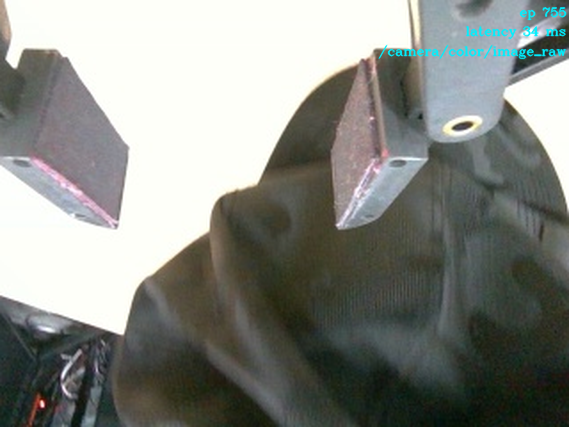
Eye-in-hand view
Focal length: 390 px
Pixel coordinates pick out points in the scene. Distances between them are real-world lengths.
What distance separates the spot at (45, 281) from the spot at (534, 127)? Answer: 49.0 centimetres
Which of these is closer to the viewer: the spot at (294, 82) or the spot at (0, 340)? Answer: the spot at (294, 82)
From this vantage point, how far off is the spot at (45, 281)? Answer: 40.6 centimetres
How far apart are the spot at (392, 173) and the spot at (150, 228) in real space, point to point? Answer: 31.7 centimetres
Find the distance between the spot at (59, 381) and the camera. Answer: 163.8 centimetres
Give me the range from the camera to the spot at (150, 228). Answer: 35.6 centimetres
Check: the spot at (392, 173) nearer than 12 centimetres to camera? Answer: yes
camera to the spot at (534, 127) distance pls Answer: 31.9 centimetres
